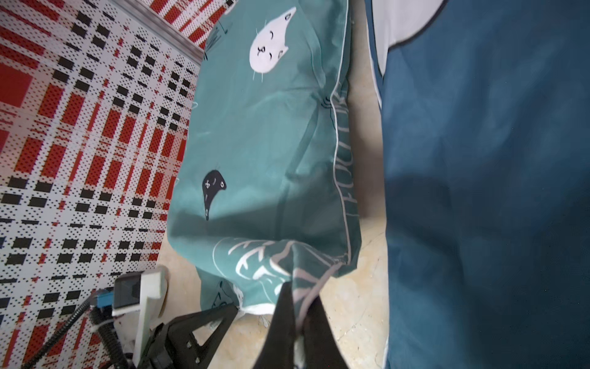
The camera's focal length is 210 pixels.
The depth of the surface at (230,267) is 17.2 cm.
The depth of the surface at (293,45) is 24.6 cm.
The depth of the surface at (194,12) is 55.0 cm.
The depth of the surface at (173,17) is 57.1 cm.
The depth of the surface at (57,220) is 46.5 cm.
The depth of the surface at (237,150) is 26.2 cm.
